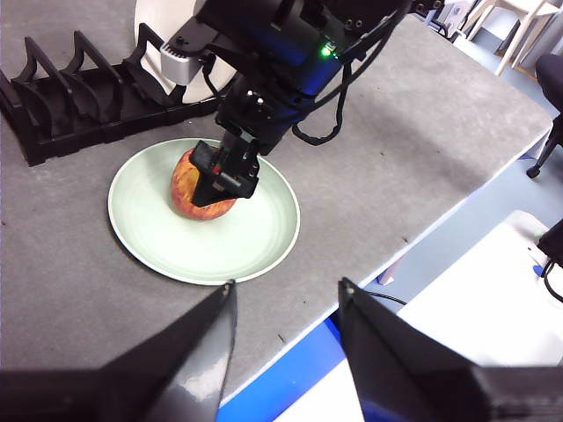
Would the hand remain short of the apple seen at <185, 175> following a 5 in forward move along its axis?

Yes

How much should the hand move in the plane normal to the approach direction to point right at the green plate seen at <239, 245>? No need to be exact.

Left: 0.05 m, down: 0.11 m

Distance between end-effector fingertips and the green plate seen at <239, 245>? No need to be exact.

~0.30 m

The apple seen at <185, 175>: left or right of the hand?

Left

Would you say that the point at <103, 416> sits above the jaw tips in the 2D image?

No

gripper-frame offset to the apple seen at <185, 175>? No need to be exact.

Left: 0.10 m, down: 0.03 m, forward: 0.26 m

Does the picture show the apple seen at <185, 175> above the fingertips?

Yes

